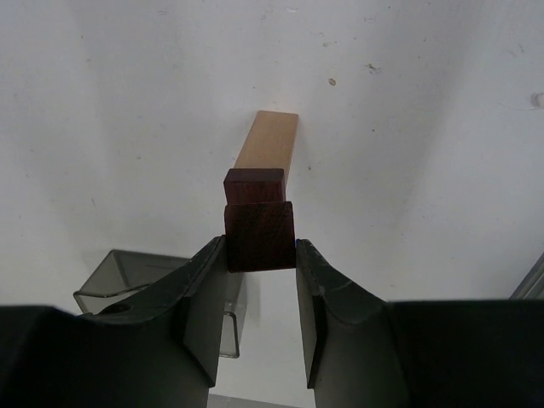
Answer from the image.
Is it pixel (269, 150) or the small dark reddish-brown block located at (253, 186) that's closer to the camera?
The small dark reddish-brown block located at (253, 186)
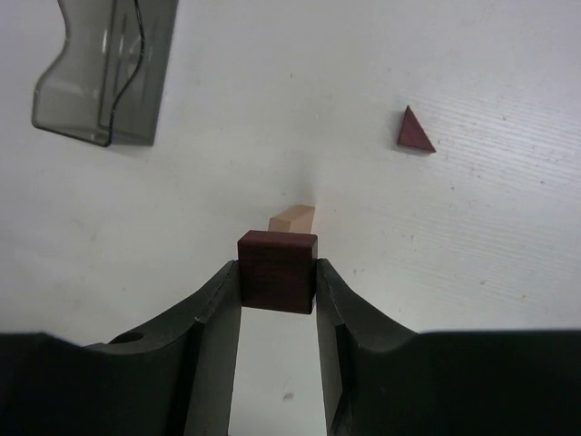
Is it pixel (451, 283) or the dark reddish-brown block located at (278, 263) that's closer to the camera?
The dark reddish-brown block located at (278, 263)
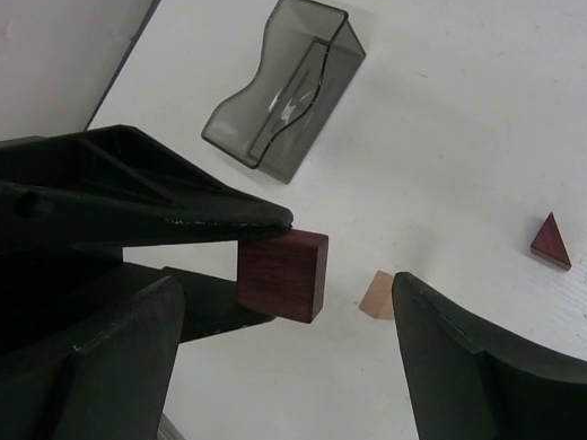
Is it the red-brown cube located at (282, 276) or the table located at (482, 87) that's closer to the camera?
The red-brown cube
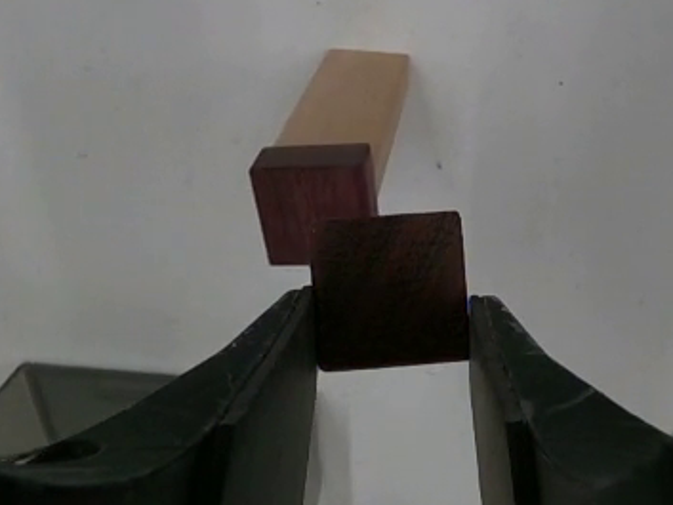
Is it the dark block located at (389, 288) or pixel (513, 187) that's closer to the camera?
The dark block located at (389, 288)
